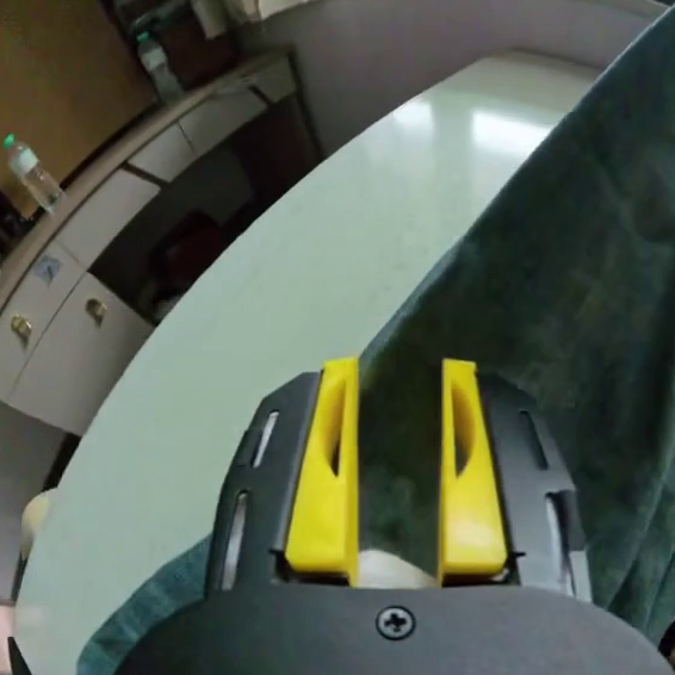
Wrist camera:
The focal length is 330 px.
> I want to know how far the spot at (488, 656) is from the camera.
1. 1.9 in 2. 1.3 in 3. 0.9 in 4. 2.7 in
2
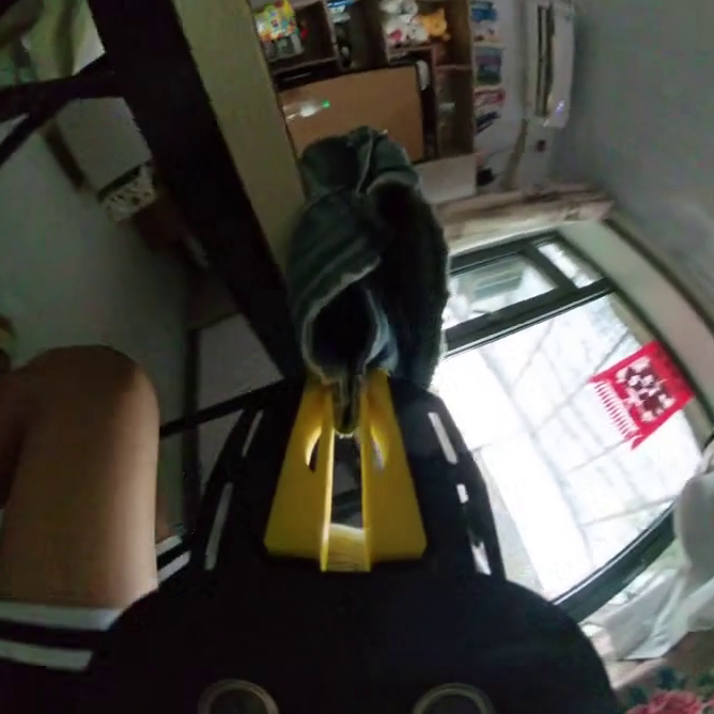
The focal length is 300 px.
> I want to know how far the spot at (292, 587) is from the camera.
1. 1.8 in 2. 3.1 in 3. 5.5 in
1
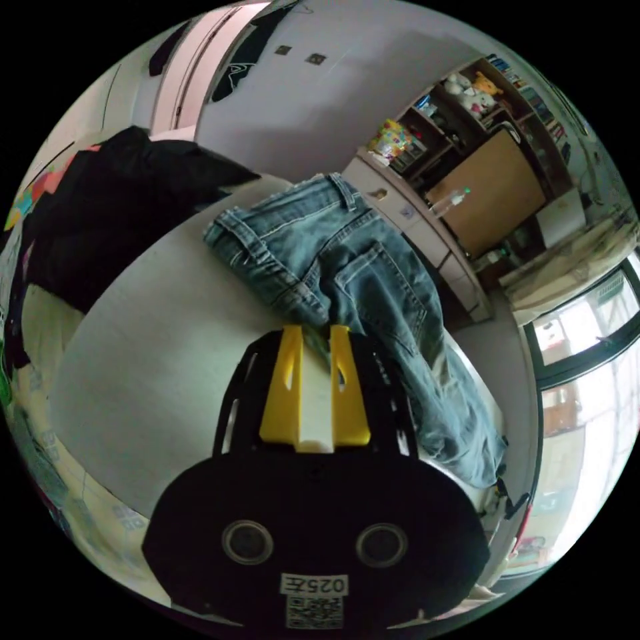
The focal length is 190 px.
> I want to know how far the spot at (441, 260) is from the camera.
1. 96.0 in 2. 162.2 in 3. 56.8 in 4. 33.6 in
4
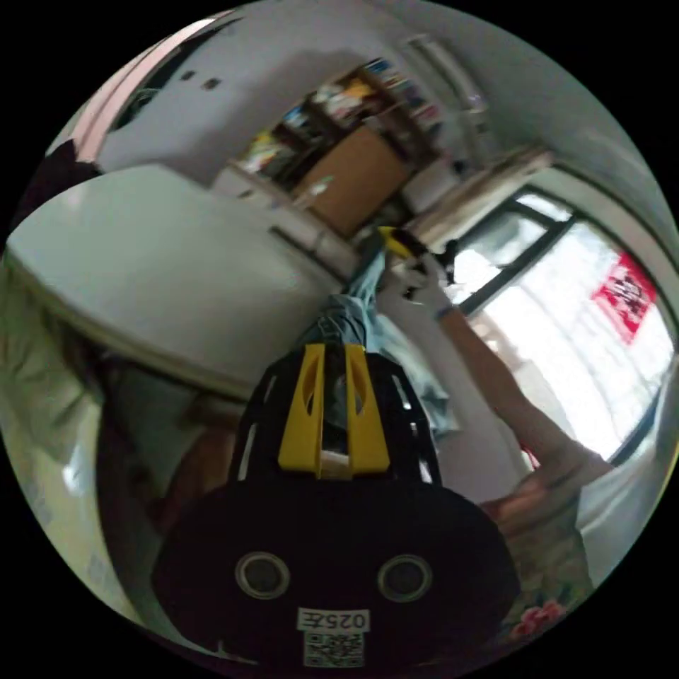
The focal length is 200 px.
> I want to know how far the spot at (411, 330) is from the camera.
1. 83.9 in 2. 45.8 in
2
